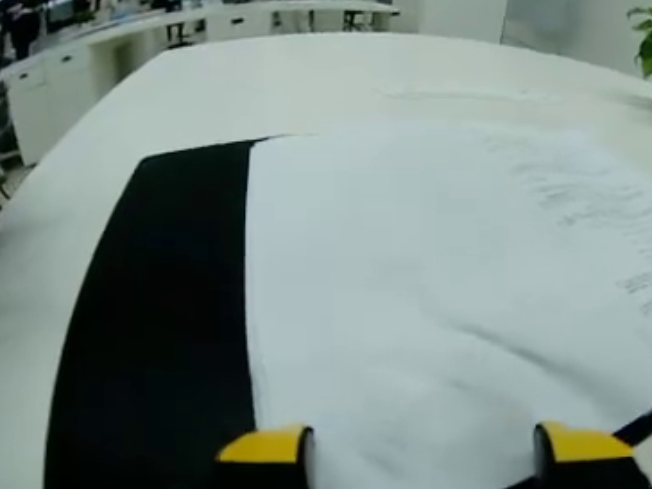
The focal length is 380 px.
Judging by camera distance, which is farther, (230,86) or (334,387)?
(230,86)

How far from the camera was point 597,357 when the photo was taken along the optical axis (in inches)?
5.21

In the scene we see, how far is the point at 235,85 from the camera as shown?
0.492 meters

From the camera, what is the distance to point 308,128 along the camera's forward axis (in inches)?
13.69

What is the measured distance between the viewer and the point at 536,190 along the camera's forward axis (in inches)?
9.52

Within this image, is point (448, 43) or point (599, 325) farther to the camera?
point (448, 43)

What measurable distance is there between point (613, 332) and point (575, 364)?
0.110 feet

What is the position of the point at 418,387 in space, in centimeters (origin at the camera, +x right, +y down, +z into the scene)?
(3.4, 5.7, 13.8)

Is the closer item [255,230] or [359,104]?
[255,230]

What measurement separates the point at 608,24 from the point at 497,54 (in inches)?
91.40

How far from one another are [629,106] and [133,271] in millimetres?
855

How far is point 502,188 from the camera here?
0.244 m

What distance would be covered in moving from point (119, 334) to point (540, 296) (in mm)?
215

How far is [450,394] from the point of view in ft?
0.436

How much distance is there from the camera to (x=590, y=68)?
0.877m

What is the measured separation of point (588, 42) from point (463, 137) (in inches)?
119.20

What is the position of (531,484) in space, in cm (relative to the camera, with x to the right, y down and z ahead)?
(6.9, 9.0, 10.3)

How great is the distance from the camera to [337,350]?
0.511ft

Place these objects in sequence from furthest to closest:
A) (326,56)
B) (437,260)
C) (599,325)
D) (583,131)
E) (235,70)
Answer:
1. (326,56)
2. (235,70)
3. (583,131)
4. (437,260)
5. (599,325)

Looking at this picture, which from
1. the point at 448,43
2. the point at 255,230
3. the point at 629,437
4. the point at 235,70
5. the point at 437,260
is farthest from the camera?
the point at 448,43

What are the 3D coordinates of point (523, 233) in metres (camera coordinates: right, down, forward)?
(0.118, -0.007, 0.205)

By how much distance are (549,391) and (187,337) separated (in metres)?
0.162

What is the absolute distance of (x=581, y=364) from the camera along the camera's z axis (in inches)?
5.18
